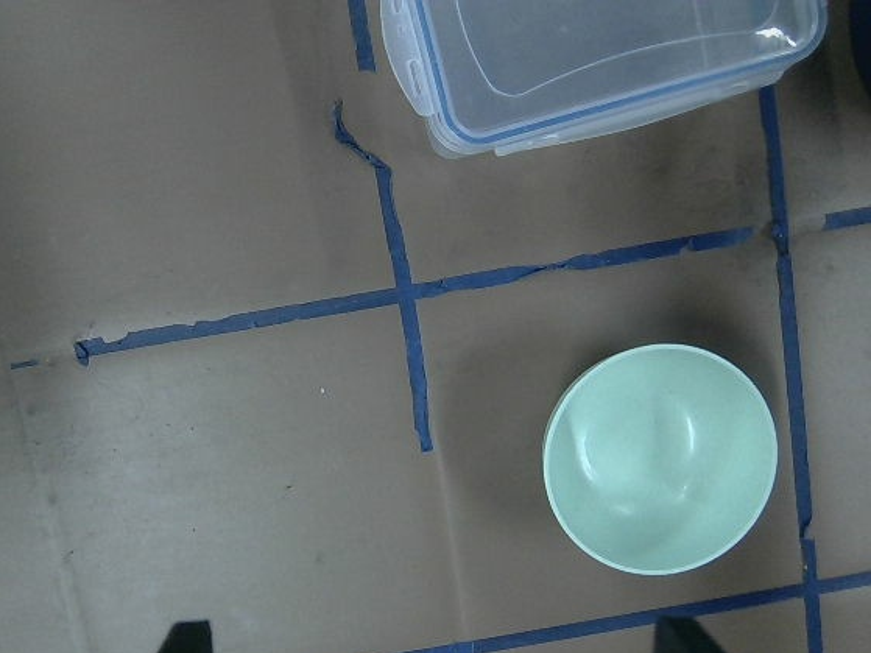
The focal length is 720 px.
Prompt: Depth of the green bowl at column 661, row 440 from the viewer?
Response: about 46.0 cm

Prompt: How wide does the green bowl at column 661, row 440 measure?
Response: about 13.1 cm

